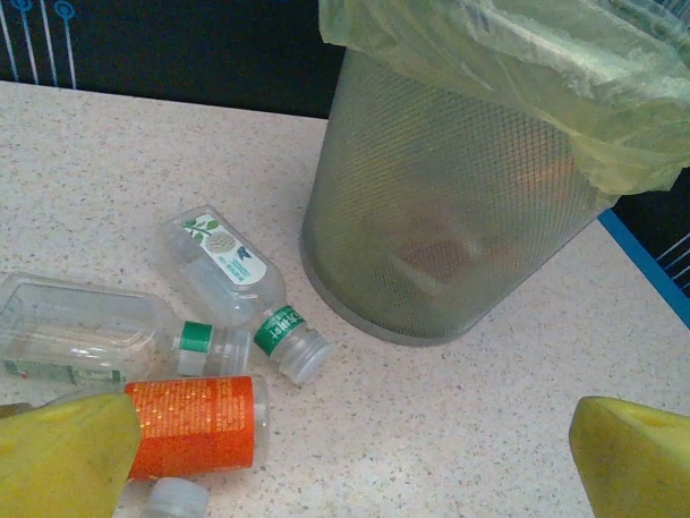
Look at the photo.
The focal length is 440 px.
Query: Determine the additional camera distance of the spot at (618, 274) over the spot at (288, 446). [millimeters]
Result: Around 284 mm
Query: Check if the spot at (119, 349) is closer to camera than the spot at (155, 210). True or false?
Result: True
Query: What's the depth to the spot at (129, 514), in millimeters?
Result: Around 266 mm
